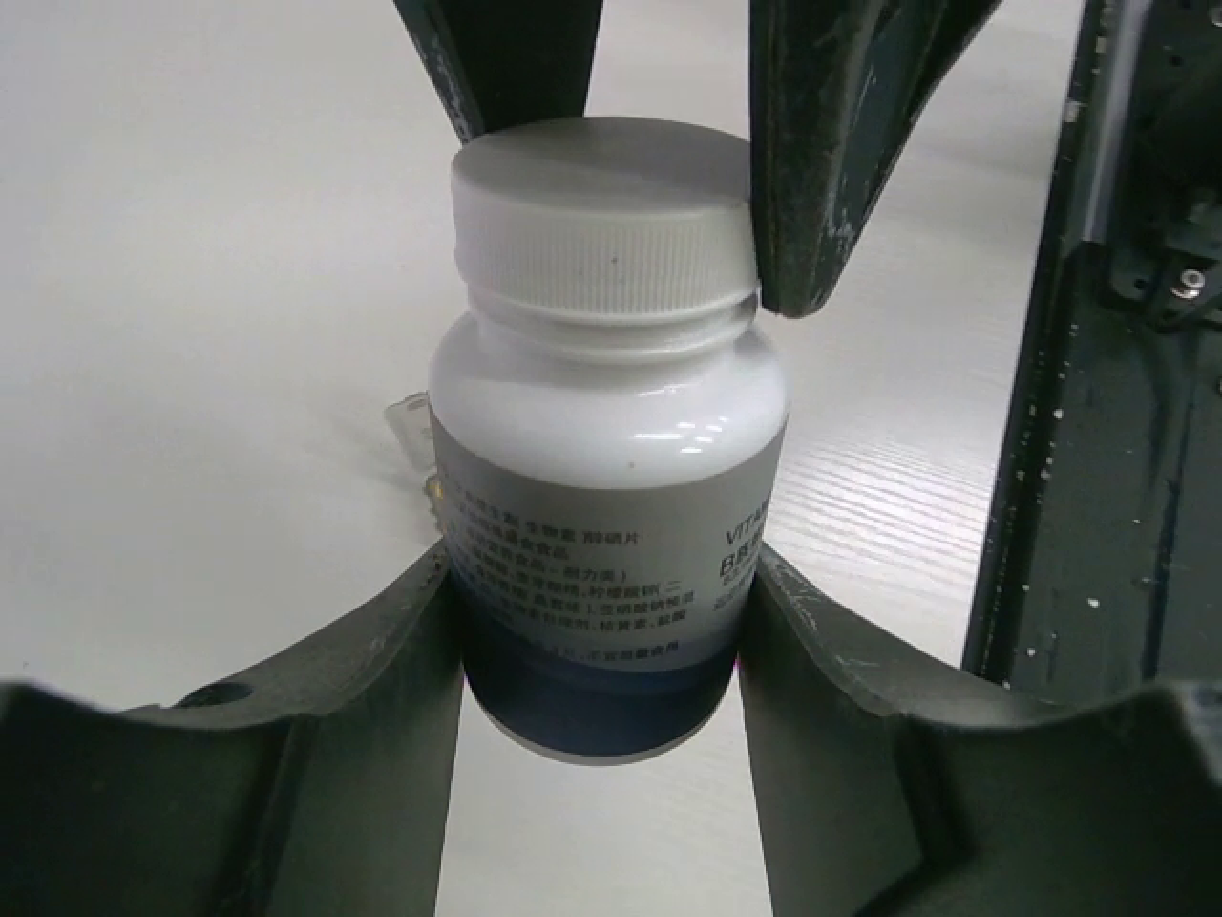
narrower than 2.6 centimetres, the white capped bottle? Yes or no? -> no
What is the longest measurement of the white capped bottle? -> approx. 9.5 centimetres
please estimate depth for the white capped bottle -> approx. 8.8 centimetres
